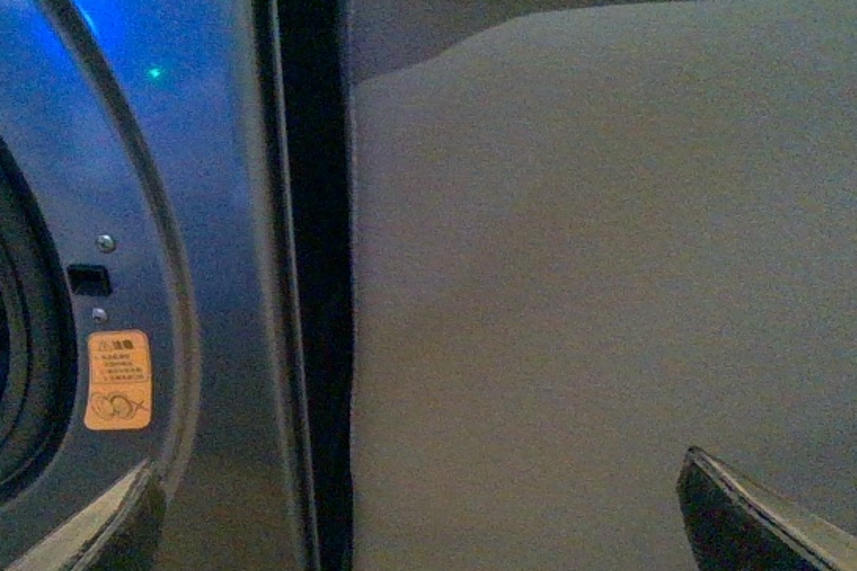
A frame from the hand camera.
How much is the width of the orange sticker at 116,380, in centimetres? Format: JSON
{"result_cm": 3.1}
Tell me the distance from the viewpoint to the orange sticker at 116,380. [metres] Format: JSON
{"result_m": 0.285}
